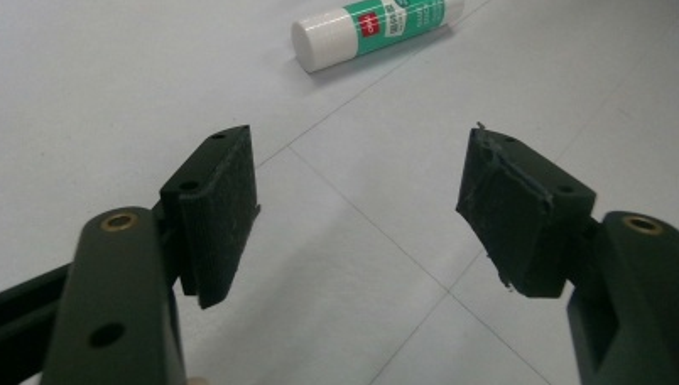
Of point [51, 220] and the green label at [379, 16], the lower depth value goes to point [51, 220].
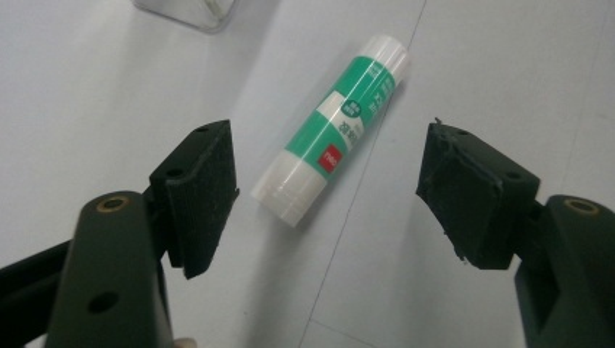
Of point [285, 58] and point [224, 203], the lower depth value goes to point [224, 203].
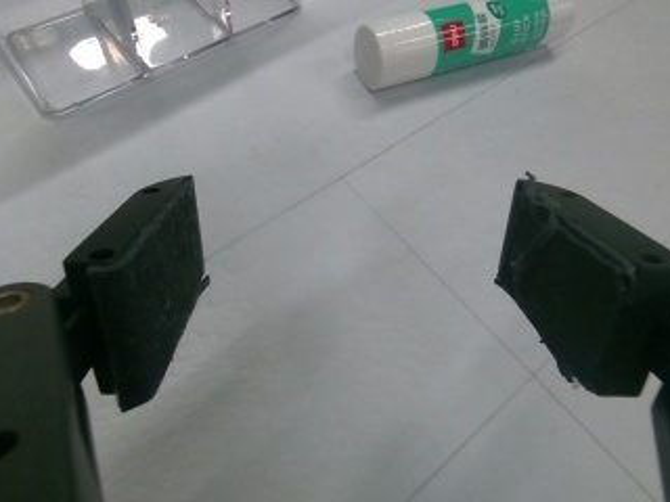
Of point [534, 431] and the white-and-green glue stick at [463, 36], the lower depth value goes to point [534, 431].
